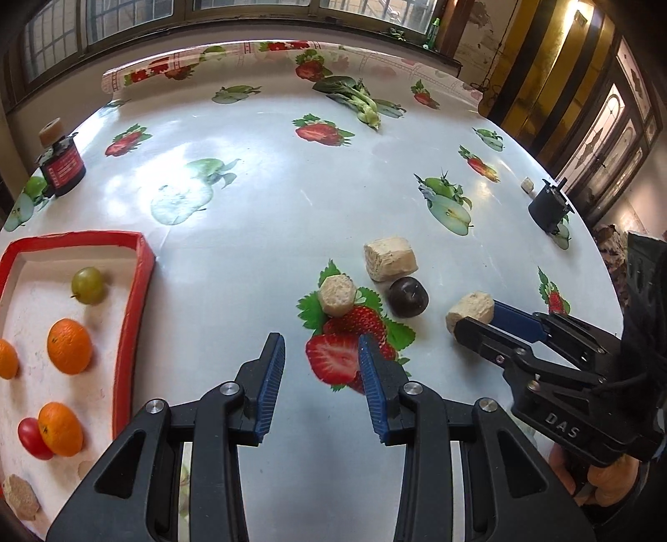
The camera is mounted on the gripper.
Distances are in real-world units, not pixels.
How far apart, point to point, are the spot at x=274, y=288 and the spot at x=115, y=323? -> 11.7 cm
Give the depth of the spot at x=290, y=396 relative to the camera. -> 13.4 cm
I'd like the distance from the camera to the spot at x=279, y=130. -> 27.7 cm
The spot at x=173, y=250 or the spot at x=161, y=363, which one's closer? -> the spot at x=161, y=363
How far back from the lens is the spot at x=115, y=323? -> 13.0 cm
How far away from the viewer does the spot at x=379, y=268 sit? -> 17.0 cm
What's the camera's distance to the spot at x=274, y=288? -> 16.9 cm
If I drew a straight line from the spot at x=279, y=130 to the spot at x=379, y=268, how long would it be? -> 22.1 cm
